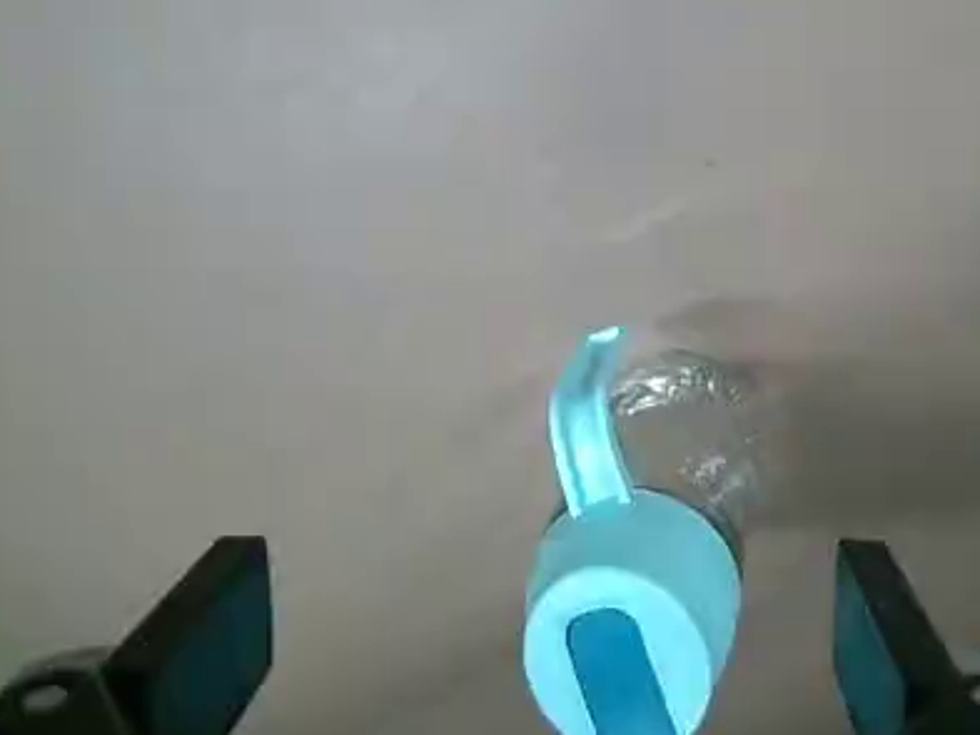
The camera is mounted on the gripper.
Input: What distance lies between the bottle at (632, 626) and the tips of the gripper? A rough figure will do.
Output: The separation between the fingertips and the bottle at (632, 626) measures 126 mm.
